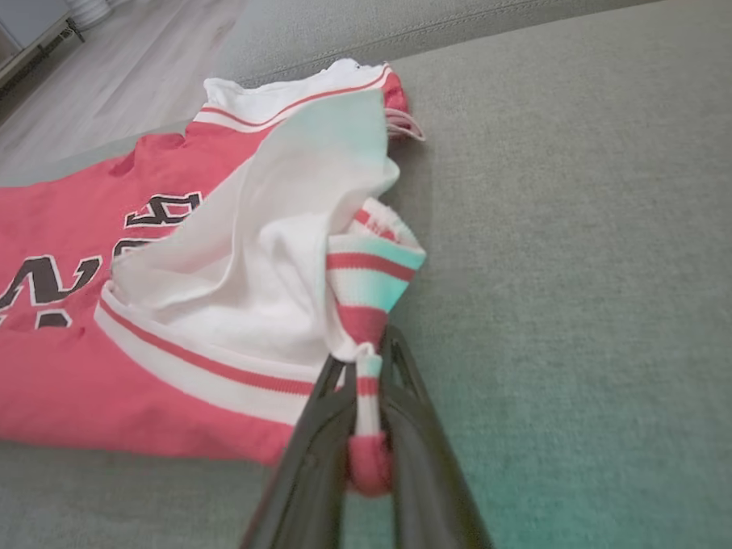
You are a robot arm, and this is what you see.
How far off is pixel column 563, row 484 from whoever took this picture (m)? 0.116 m.
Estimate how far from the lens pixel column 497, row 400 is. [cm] 13.5 cm.
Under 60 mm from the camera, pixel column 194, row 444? No.
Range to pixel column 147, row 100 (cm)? 152.3 cm.
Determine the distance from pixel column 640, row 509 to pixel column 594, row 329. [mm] 58 mm.
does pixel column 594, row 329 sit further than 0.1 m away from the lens Yes.
